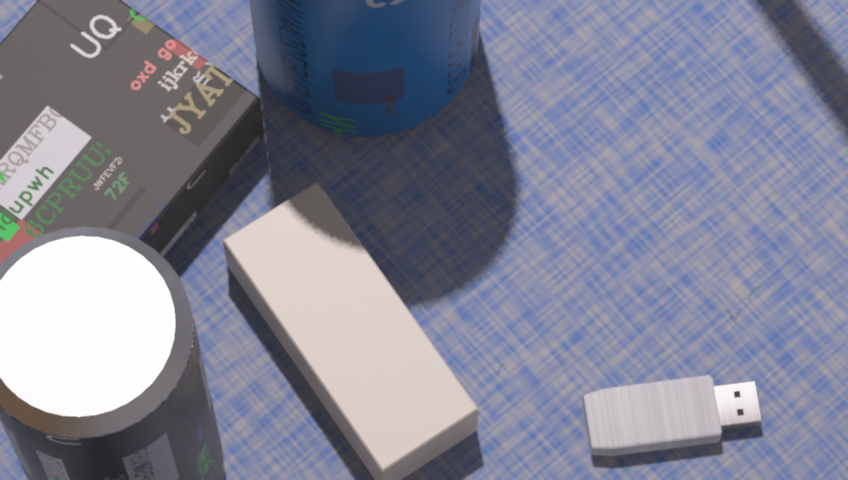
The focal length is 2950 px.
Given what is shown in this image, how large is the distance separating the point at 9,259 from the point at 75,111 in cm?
13.0

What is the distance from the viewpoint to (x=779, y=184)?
859mm

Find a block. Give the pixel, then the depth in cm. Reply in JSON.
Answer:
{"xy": [350, 335], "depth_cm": 81.9}

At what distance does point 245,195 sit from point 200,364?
13.4cm

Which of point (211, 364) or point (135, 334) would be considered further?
point (211, 364)

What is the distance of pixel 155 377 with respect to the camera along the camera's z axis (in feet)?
2.290

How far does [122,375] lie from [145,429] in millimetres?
17

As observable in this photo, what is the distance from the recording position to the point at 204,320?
84.4 centimetres

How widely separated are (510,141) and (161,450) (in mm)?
180

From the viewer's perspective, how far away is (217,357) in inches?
33.07

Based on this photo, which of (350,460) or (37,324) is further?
(350,460)

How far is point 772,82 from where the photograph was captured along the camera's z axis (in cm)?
87.0

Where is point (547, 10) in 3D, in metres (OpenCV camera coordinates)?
(0.037, -0.068, 0.877)

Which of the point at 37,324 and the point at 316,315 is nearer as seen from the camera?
the point at 37,324

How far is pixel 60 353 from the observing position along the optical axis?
700 mm

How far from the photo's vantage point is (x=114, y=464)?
2.368ft

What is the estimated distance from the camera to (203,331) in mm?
843

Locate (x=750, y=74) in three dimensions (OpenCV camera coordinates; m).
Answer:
(0.096, -0.049, 0.870)
